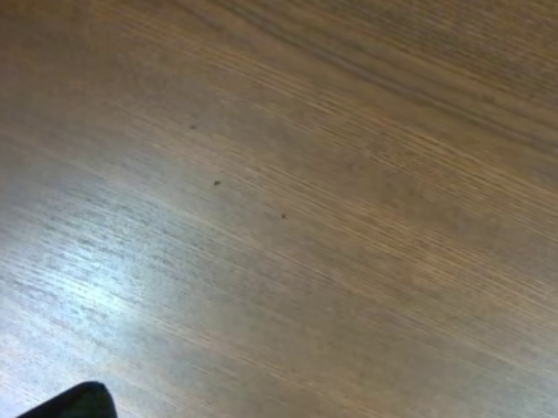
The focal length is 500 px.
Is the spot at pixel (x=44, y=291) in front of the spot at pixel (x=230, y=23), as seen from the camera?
no
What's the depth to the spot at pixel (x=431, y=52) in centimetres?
about 23.0 cm
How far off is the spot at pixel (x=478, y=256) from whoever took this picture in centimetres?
about 24.4 cm
